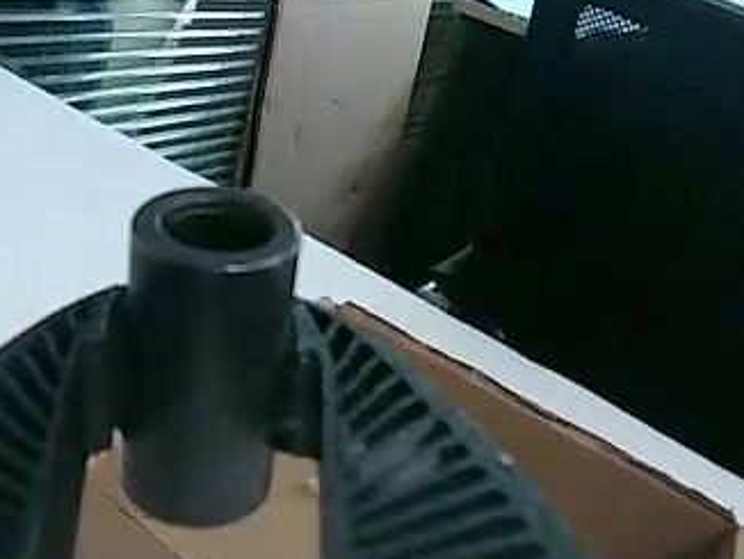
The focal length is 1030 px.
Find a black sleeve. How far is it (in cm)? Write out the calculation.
Location: (211, 373)
Edge pixels: (201, 528), (208, 188)
Span in the image = √((208 − 201)² + (528 − 188)²) = 340 px
Real span ≈ 4.2 cm
Depth = focal length × real span ÷ span in the image = 1030 × 4.2 ÷ 340 = 12.7 cm
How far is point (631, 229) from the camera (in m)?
0.67
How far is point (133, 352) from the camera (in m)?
0.12
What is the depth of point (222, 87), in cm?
145.0
